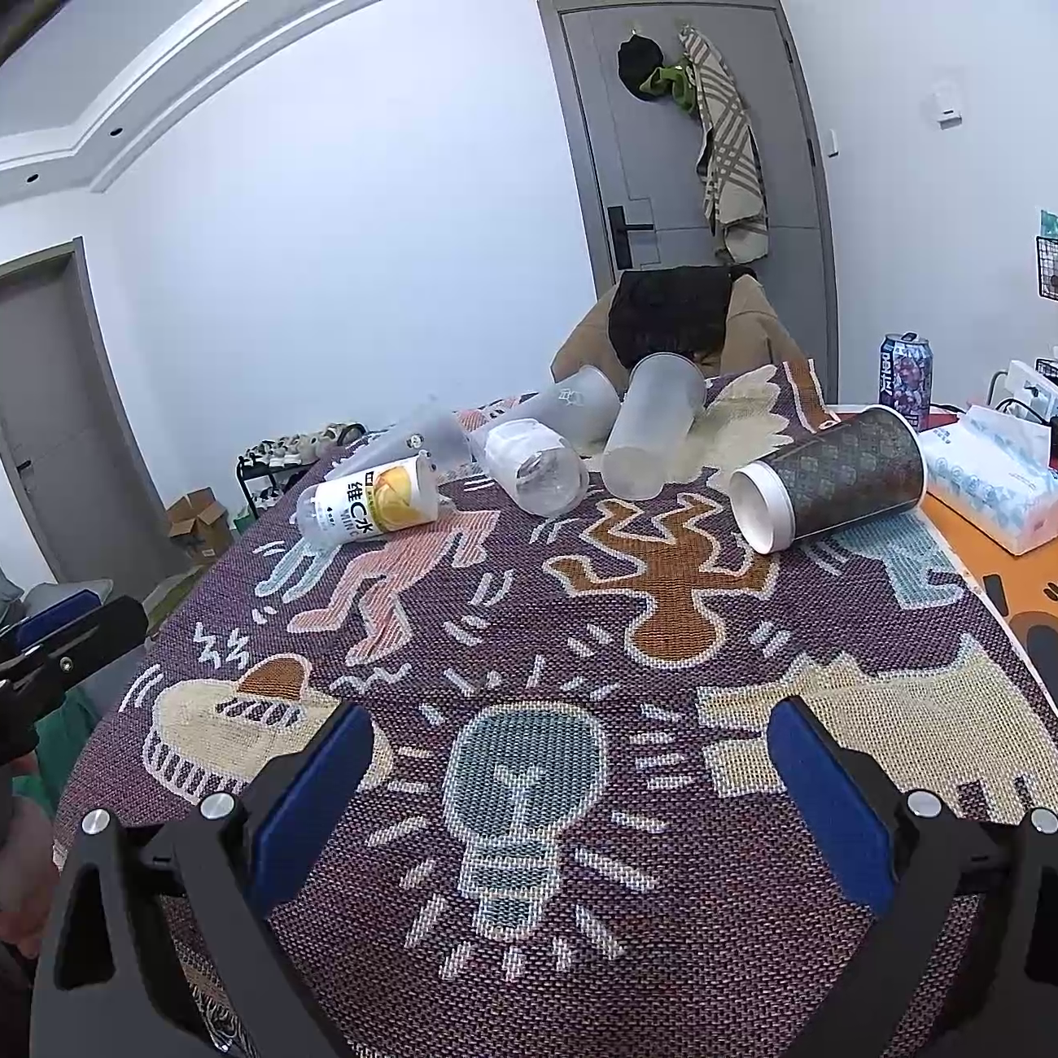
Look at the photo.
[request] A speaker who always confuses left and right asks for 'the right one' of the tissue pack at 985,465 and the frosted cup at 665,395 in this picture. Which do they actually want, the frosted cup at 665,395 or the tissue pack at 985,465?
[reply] the frosted cup
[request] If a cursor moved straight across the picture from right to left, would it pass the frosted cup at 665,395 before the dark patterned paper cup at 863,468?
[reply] no
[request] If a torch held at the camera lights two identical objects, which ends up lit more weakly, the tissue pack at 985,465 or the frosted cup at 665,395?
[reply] the frosted cup
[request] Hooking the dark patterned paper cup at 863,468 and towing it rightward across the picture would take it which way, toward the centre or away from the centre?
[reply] away from the centre
